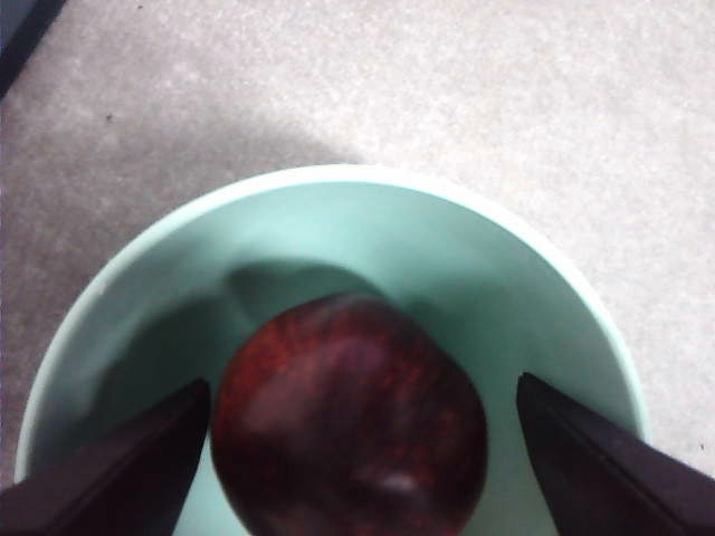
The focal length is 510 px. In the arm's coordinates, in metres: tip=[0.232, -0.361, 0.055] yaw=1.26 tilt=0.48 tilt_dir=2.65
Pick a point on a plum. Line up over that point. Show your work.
Plum: pixel (349, 417)
Spot straight below the gripper: (370, 390)
Offset right in the image ≈ -0.007 m
Offset up in the image ≈ -0.001 m
Image right, in the arm's axes = (cos(yaw), sin(yaw)) = (cos(1.26), sin(1.26)) = (0.306, 0.952)
Image up, in the arm's axes = (-sin(yaw), cos(yaw)) = (-0.952, 0.306)
Move = offset right * image right + offset up * image up = -0.007 * (0.306, 0.952) + (-0.001) * (-0.952, 0.306) = (-0.001, -0.007) m
New position = tip + move = (0.232, -0.361) + (-0.001, -0.007) = (0.231, -0.368) m
Distance to move = sqrt((-0.001)^2 + (-0.007)^2) = 0.007 m
Lined up before the move (within 0.02 m)? 0.007 < 0.02, so yes
